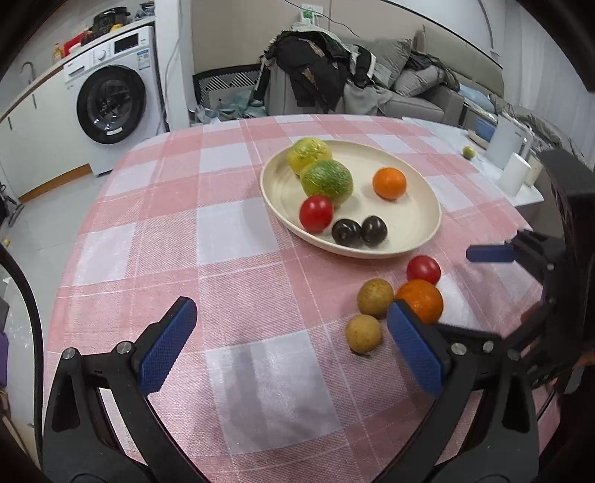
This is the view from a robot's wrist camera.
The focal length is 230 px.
Query: I'd like the distance from the camera to the spot at 292,180.
[A] 21.2 inches [B] 11.8 inches
Result: [B]
Query: I'd like the distance from the camera to the spot at 158,156.
[A] 9.5 inches [B] 30.6 inches [C] 14.1 inches [D] 20.8 inches
Result: [C]
Query: I'd like the distance from the camera to the spot at 302,404.
[A] 11.1 inches [B] 1.1 inches [C] 5.2 inches [D] 2.4 inches
Result: [C]
